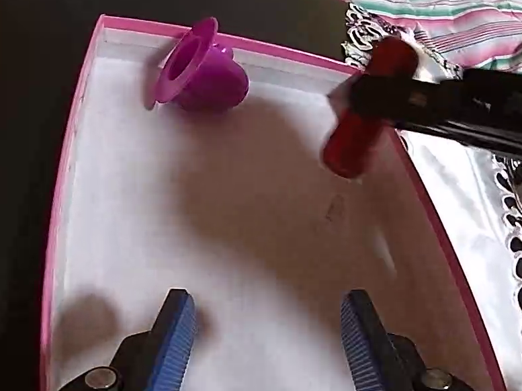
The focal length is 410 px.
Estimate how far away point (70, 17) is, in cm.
25.1
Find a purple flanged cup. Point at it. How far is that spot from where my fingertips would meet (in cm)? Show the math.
Where the fingertips would meet: at (266, 297), depth ~ 13.1 cm
Purple flanged cup: at (199, 76), depth ~ 21.1 cm
Ahead = object depth - fingertip depth = 21.1 - 13.1 = 8.0 cm
Right of the fingertips ~ -3.5 cm
Down from the fingertips ~ -9.4 cm
Distance = sqrt(ahead**2 + right**2 + down**2) = sqrt(8.0**2 + (-3.5)**2 + (-9.4)**2) = 12.8 cm
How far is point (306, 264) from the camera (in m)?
0.202
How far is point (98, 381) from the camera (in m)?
0.076
